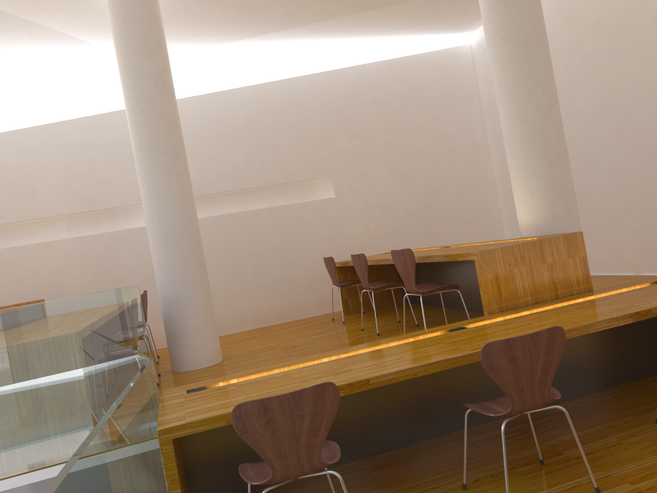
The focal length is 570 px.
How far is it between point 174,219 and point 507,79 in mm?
2795

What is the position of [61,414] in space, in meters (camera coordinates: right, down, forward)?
(-1.28, 0.80, 2.72)

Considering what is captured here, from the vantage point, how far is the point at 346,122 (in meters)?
7.08

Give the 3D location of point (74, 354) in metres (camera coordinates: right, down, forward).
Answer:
(-1.23, 0.52, 2.75)

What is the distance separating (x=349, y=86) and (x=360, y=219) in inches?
65.7

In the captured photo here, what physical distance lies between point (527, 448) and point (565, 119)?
432 cm

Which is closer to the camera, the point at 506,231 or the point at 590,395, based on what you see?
the point at 590,395

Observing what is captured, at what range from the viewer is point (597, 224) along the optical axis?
5931 millimetres

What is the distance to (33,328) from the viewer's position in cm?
270

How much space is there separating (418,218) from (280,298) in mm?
2038

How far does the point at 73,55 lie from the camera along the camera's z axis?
602 cm

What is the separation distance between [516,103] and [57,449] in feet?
11.8

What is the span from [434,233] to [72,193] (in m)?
4.32

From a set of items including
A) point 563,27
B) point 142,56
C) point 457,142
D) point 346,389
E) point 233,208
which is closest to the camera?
point 346,389

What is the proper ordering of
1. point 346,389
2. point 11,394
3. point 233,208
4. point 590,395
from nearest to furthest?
point 346,389
point 11,394
point 590,395
point 233,208

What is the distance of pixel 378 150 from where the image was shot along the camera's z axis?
7173 millimetres

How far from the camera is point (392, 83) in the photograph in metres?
7.27

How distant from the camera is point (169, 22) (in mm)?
5595

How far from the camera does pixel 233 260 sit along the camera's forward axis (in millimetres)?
6637

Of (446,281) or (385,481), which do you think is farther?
(446,281)

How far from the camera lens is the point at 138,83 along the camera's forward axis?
463 cm

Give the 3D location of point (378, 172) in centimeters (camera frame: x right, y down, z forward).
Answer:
(63, -92, 716)

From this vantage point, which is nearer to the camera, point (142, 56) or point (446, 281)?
point (142, 56)
